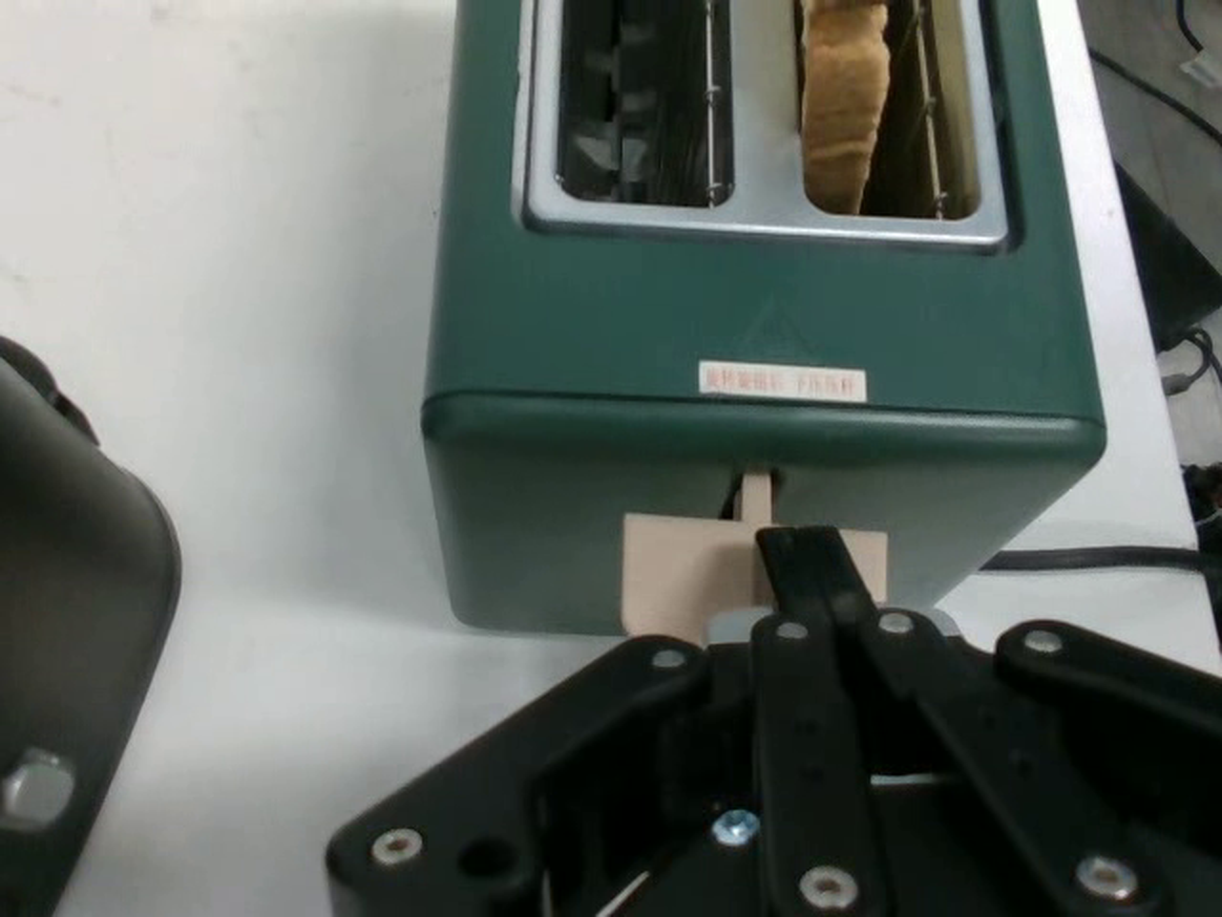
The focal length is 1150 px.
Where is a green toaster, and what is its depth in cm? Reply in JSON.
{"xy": [764, 308], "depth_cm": 21.3}
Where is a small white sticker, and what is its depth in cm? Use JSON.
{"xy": [781, 383], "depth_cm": 20.8}
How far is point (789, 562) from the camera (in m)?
0.180
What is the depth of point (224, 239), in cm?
39.3
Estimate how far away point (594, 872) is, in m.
0.132
